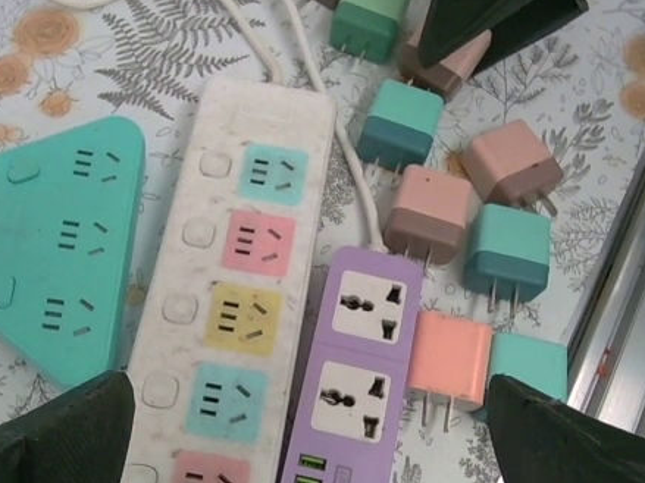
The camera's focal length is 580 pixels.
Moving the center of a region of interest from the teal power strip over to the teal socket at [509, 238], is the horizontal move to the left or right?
right

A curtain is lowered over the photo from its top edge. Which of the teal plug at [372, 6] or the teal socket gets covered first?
the teal plug

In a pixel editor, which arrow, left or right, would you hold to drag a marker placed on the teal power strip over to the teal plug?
right

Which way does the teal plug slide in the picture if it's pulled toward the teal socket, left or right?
right

